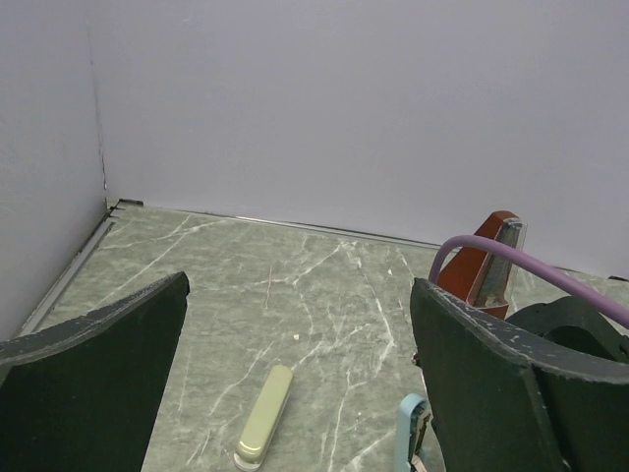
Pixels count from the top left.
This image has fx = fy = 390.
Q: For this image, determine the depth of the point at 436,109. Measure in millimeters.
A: 676 millimeters
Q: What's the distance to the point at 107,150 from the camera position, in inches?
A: 27.3 inches
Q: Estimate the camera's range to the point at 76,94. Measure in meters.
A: 0.573 meters
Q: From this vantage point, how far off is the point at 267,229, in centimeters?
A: 75.3 centimeters
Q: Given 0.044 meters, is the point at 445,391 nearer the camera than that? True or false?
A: false
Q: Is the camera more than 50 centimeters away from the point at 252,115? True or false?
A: true
